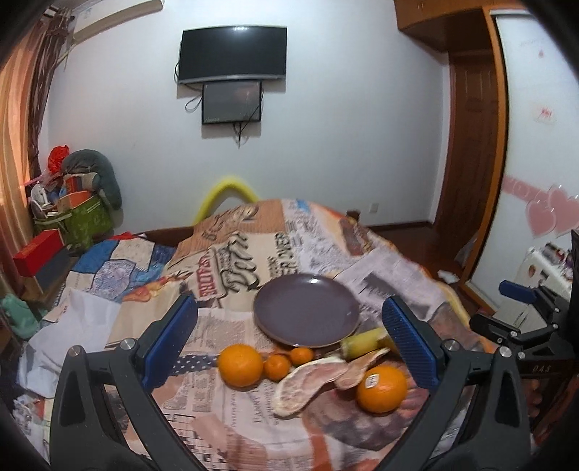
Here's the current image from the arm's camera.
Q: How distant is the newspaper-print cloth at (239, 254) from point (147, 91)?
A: The direct distance between point (147, 91) and the newspaper-print cloth at (239, 254) works out to 1.444 m.
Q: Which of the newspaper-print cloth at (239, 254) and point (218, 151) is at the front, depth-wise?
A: The newspaper-print cloth at (239, 254) and point (218, 151) differ in depth, and the closer of them is the newspaper-print cloth at (239, 254).
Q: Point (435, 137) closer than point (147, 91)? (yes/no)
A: No
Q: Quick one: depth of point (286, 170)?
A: Along the camera's viewing axis, point (286, 170) is 1.613 m out.
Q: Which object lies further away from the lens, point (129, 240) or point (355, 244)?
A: As for point (129, 240) and point (355, 244), the farther away is point (129, 240).
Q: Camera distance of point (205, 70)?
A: Along the camera's viewing axis, point (205, 70) is 1.084 m out.
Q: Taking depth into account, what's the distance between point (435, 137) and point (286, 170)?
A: Going straight from point (435, 137) to point (286, 170) covers 1.647 m.
